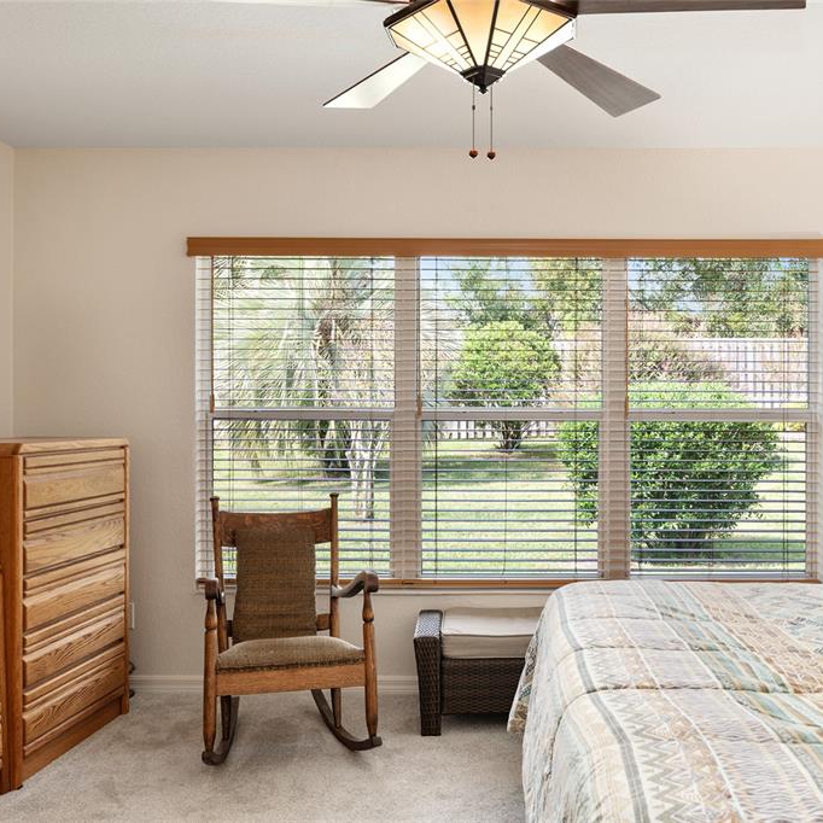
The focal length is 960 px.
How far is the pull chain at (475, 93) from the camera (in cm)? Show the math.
Endpoints: (473, 87), (473, 159)
True size: about 15.5 cm
Apparent size = 159 - 87 = 72 px
Distance = focal length * true size / apparent size = 960 * 15.5 / 72 = 206.7 cm
